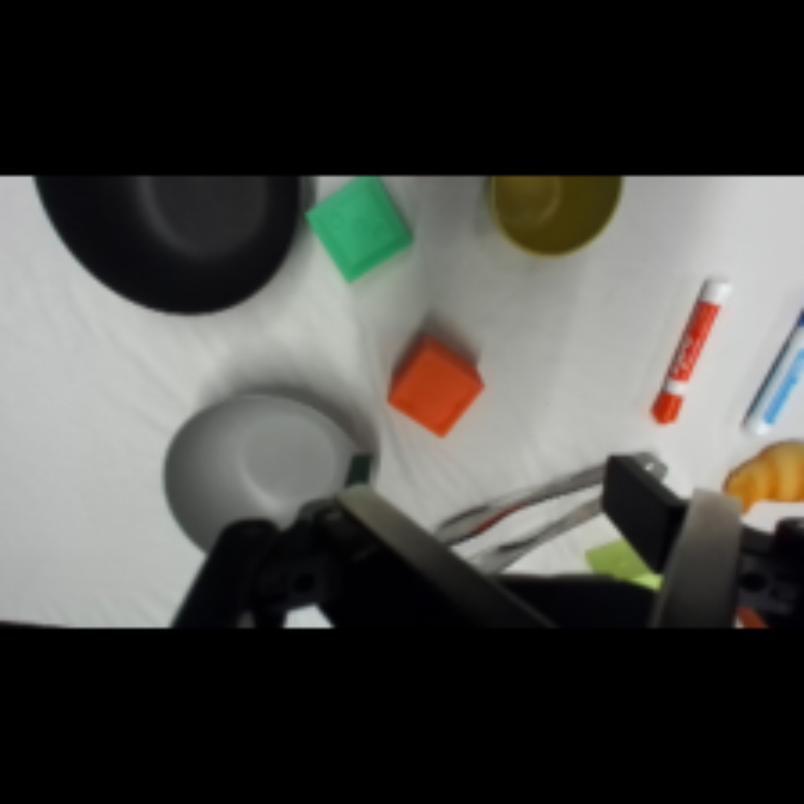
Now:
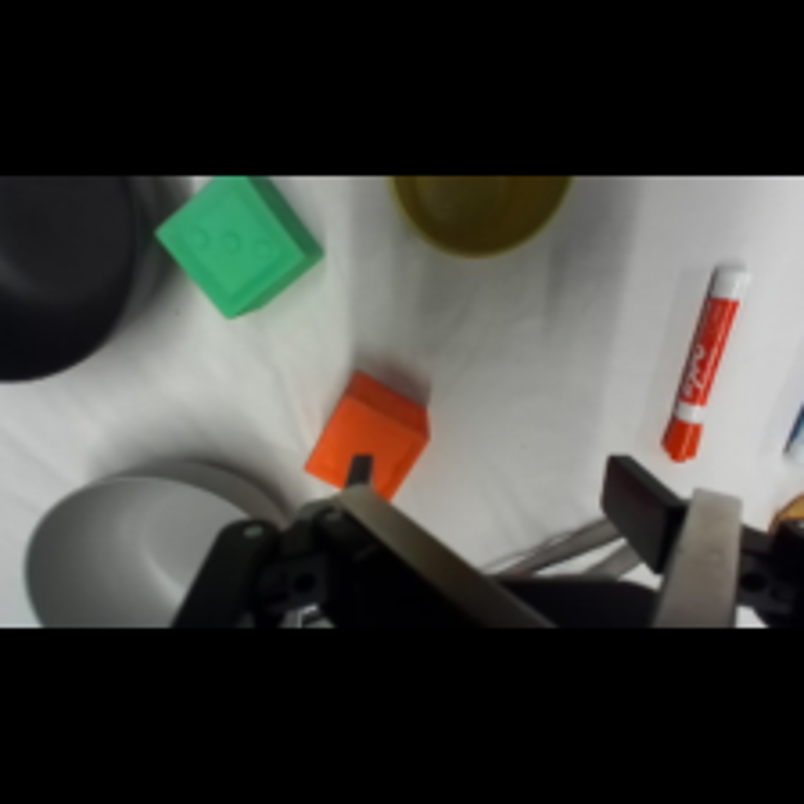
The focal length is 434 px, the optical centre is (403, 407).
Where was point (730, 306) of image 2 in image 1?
[713, 309]
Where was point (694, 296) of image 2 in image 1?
[687, 297]
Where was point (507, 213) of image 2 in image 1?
[559, 223]
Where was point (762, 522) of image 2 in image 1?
[720, 478]
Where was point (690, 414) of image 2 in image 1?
[675, 388]
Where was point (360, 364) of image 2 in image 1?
[428, 327]
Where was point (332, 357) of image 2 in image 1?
[408, 319]
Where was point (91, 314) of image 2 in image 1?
[227, 268]
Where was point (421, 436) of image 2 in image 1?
[477, 384]
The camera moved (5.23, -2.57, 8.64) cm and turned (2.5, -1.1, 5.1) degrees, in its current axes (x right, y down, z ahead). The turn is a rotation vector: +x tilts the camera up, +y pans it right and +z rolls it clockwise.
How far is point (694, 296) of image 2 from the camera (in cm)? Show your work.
In image 1: (687, 297)
Lens distortion: small
With the camera's turn undone = (687, 297) rotated by (-2.5, 1.1, -5.1) degrees = (686, 291)
Disparity in x = 686 - 694 = -8 px, too small to triangulate
Depth ≈ 26.7 cm
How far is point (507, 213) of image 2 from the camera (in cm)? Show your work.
In image 1: (559, 223)
Lens distortion: small
With the camera's turn undone = (559, 223) rotated by (-2.5, 1.1, -5.1) degrees = (550, 231)
Disparity in x = 550 - 507 = 43 px
Pixels from centre = 550 - 403 = 147 px
Depth = (focal length × move right - pixels from centre × move ahead) / disparity = (434 × 5.23 - 147 × 8.64) / 43 = (2269.82 - 1270.08) / 43 = 999.74 / 43 = 23.2 cm
